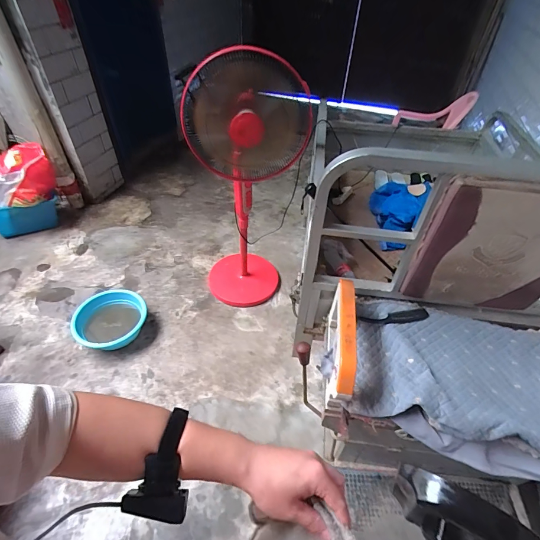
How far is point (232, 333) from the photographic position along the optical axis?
1.830m

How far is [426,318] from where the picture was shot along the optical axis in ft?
3.283

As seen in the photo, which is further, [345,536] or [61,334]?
[61,334]

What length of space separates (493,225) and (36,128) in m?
2.697

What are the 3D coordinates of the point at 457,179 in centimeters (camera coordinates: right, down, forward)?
(41.4, -19.9, 73.0)

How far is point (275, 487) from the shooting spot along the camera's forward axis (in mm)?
365

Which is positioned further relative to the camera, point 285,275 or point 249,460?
point 285,275

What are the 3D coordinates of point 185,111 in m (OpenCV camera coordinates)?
(-0.324, -0.607, 1.263)

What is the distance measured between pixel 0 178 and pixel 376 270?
97.19 inches

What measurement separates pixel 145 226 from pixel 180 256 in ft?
1.534

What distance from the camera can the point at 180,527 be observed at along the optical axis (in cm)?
118.5

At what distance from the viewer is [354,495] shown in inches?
42.14

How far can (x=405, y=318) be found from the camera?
1003mm

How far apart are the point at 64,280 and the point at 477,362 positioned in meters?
2.162

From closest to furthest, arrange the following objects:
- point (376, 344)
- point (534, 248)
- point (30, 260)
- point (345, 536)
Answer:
point (345, 536) < point (534, 248) < point (376, 344) < point (30, 260)

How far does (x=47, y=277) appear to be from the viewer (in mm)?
2066

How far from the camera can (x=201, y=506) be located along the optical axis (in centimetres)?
123.4

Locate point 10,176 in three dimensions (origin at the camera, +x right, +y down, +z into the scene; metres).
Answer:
(-1.735, -0.622, 2.206)

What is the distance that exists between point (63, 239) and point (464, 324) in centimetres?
248.3

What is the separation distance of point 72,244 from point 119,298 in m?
0.829

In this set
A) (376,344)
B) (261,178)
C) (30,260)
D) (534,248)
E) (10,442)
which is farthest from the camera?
(30,260)

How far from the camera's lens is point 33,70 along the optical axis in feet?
6.565

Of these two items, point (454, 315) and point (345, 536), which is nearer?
point (345, 536)
